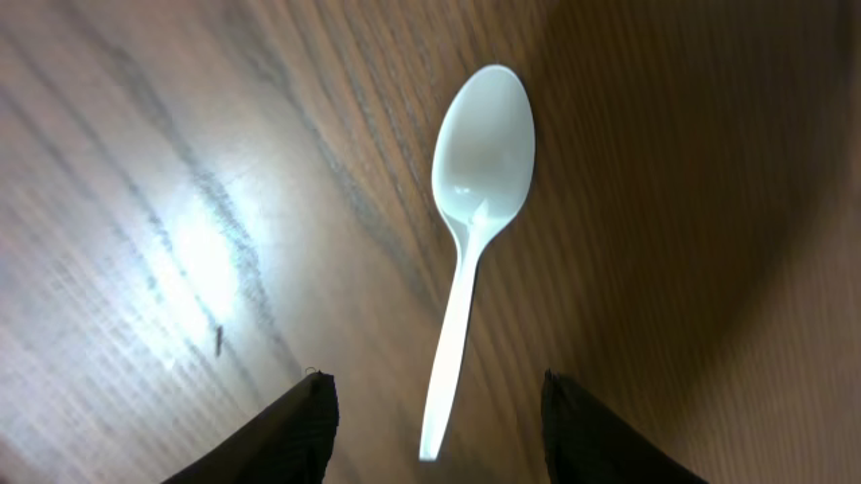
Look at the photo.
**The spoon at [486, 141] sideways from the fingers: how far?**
Probably 0.020 m right.

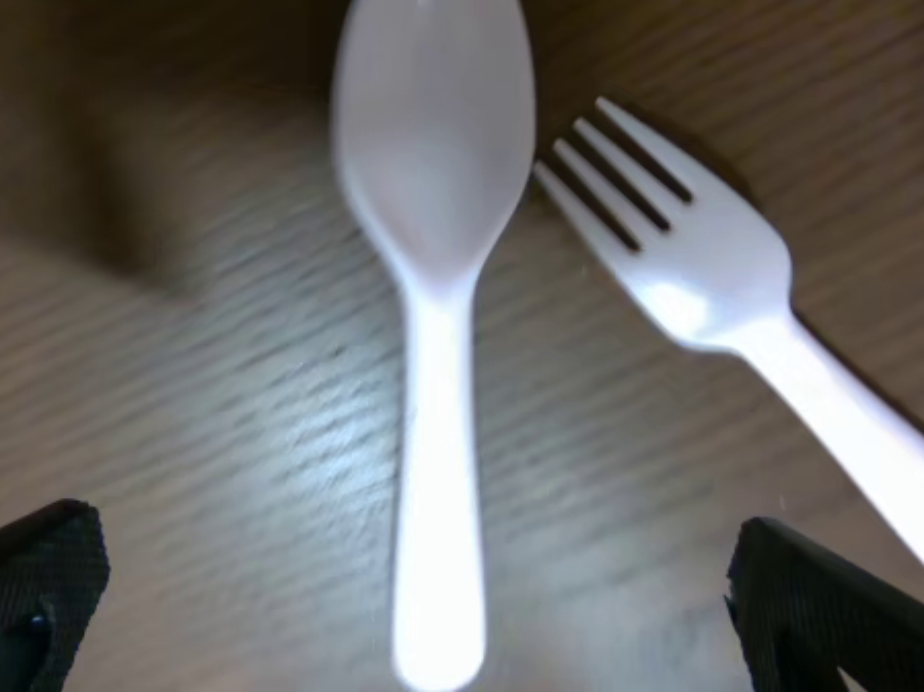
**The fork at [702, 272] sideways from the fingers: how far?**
Probably 0.051 m right.

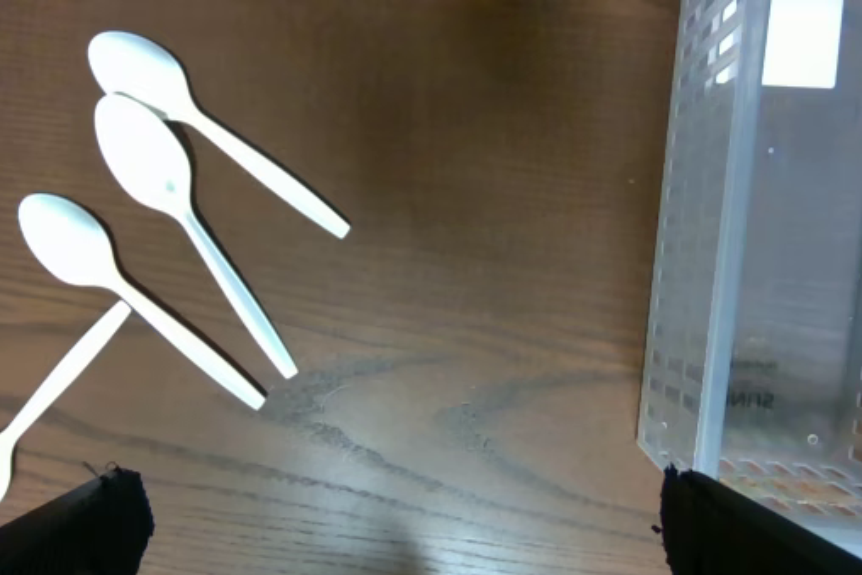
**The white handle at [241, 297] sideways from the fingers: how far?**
Probably 0.082 m left.

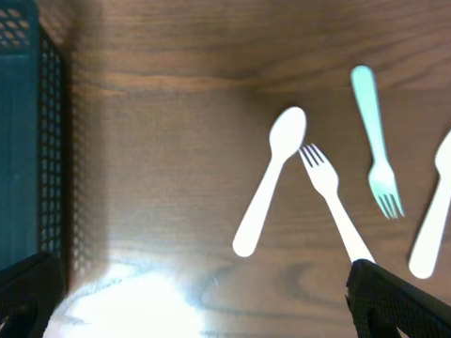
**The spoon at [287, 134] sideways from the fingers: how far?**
Probably 0.087 m right.

